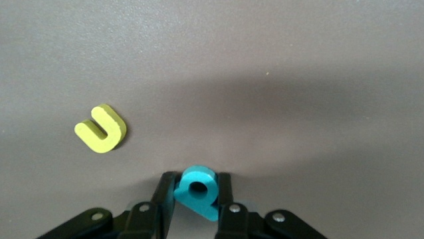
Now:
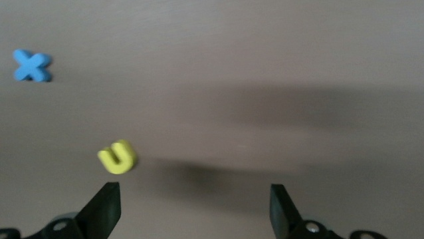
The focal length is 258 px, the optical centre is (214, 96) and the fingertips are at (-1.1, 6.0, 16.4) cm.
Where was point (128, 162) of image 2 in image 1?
[117, 130]
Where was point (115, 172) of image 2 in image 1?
[101, 151]
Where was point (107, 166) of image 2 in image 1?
[90, 144]
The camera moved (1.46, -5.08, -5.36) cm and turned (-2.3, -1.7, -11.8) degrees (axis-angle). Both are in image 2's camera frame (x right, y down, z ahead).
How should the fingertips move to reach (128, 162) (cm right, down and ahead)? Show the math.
Match in image 1: (117, 130)
Lens distortion: small
Without the rotation = (117, 130) rotated by (2.3, 1.7, 11.8) degrees = (122, 100)
Parallax in y = 100 - 162 = -62 px
Pixels from centre = 100 - 96 = 4 px
Depth = (focal length · move down - pixels from centre · move ahead) / parallax = (258 · (-5.08) - 4 · (-5.36)) / (-62) = (-1310.64 - (-21.44)) / (-62) = -1289.2 / (-62) = 20.8 cm
Right of the camera = (x - centre x) · depth / focal length = (128 - 214) · 20.8 / 258 = -6.9 cm
Down from the camera = (y - centre y) · depth / focal length = (162 - 96) · 20.8 / 258 = 5.3 cm
From the fingertips = (right, down, depth) - fingertips = (-6.9, 5.3, 20.8) - (-1.1, 6.0, 16.4) = (-5.8, -0.7, 4.4) cm
Between the fingers? no
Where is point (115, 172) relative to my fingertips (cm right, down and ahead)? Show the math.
Match in image 1: (101, 151)
Lens distortion: small
Without the rotation = (101, 151) rotated by (2.3, 1.7, 11.8) degrees = (103, 117)
Parallax in y = 117 - 172 = -55 px
Pixels from centre = 117 - 96 = 21 px
Depth = (focal length · move down - pixels from centre · move ahead) / parallax = (258 · (-5.08) - 21 · (-5.36)) / (-55) = (-1310.64 - (-112.56)) / (-55) = -1198.08 / (-55) = 21.8 cm
Right of the camera = (x - centre x) · depth / focal length = (115 - 214) · 21.8 / 258 = -8.4 cm
Down from the camera = (y - centre y) · depth / focal length = (172 - 96) · 21.8 / 258 = 6.4 cm
From the fingertips = (right, down, depth) - fingertips = (-8.4, 6.4, 21.8) - (-1.1, 6.0, 16.4) = (-7.3, 0.4, 5.4) cm
Between the fingers? no
